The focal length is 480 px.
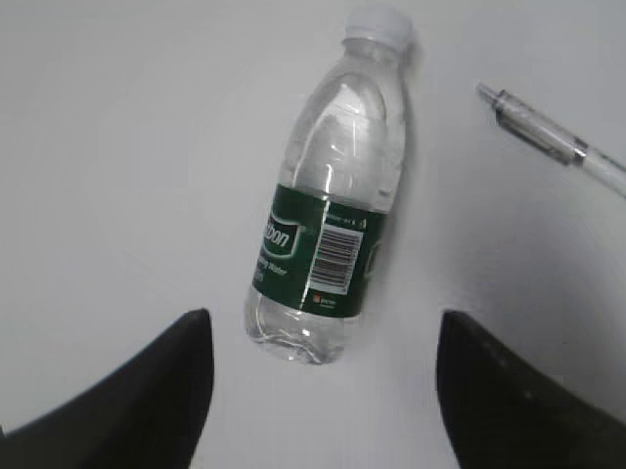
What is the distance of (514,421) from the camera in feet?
0.257

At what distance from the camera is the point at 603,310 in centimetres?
25.3

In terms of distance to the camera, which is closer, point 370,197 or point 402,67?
point 370,197

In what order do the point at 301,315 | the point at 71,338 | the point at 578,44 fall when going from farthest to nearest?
the point at 71,338, the point at 578,44, the point at 301,315

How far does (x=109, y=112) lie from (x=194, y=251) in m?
0.111

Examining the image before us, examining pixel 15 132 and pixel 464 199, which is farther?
pixel 15 132

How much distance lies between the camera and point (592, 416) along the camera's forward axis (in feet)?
0.243

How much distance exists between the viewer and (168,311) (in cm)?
31.4

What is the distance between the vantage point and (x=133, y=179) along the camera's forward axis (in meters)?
0.320

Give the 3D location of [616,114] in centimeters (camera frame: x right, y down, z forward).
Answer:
(15.7, -5.2, 25.2)

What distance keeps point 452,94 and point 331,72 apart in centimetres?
7.3

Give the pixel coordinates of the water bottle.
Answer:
(332, 195)

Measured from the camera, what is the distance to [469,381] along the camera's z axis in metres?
0.098

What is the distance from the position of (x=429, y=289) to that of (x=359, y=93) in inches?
4.62

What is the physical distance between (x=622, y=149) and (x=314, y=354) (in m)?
0.191

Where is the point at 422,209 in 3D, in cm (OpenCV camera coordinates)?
(6.2, -0.3, 27.5)

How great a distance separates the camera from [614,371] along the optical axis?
0.252 meters

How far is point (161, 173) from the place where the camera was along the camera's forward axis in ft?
1.032
